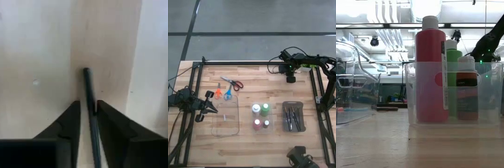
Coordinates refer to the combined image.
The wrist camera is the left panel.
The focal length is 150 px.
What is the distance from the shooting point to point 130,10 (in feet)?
0.303

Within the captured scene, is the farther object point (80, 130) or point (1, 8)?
point (80, 130)

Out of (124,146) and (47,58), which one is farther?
(47,58)

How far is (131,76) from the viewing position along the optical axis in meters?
0.109

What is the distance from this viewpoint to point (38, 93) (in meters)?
0.097

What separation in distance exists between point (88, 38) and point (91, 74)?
2.3 cm

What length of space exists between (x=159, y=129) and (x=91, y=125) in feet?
0.217

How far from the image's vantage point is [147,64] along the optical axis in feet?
0.354

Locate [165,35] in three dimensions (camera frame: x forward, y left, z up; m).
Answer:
(0.103, -0.054, 0.033)

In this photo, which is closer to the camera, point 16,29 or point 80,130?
point 16,29

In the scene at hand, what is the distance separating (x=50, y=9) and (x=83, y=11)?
0.74 inches

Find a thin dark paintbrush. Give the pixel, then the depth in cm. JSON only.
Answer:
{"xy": [87, 86], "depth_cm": 10.1}

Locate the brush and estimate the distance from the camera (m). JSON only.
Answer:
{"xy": [86, 71], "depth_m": 0.098}

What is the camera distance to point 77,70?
0.098m

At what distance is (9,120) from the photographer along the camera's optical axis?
3.92 inches

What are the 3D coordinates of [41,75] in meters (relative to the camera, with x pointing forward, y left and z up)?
(0.094, 0.027, 0.005)

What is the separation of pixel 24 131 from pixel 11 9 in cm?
7.7

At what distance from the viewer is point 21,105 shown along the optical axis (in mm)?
98

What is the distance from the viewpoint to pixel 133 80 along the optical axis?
0.362ft
